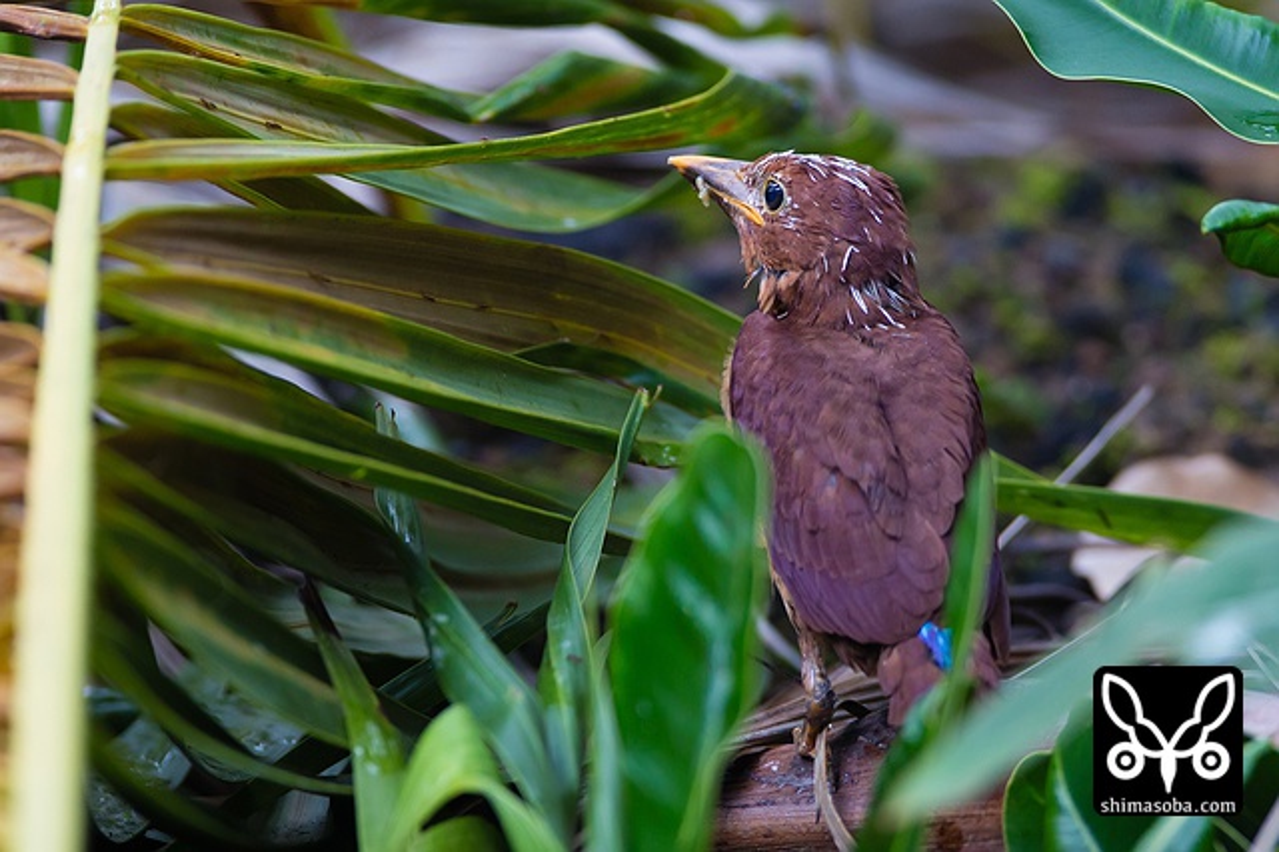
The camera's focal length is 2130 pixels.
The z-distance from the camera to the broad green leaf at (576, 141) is 54.2 cm.
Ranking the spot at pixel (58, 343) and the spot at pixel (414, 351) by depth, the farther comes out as the spot at pixel (414, 351).
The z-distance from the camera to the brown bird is 53.6 cm.
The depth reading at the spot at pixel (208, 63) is 53.5 cm.
